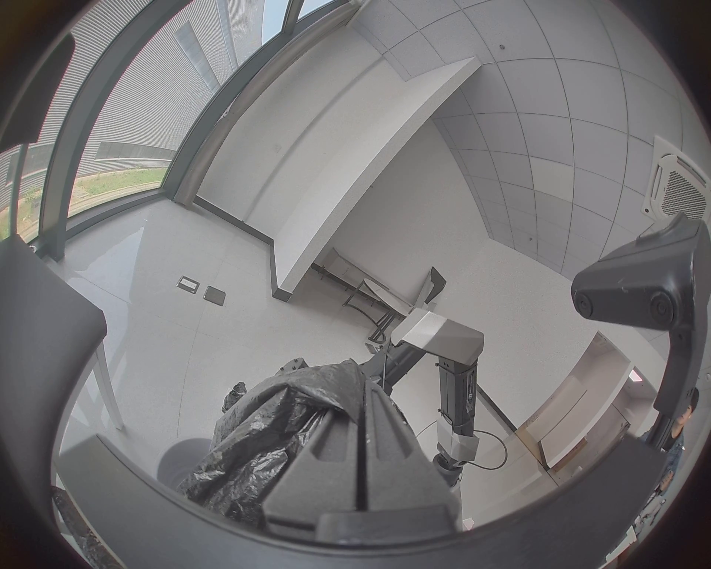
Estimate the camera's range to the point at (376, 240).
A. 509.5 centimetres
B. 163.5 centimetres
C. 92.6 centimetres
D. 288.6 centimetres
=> D
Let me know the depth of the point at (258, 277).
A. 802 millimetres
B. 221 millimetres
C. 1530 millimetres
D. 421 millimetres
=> C
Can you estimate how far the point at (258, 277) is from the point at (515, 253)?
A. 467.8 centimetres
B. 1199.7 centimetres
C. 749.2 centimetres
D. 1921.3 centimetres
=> A
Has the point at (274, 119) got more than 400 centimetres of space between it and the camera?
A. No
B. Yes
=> A
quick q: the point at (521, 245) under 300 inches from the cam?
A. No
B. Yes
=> B
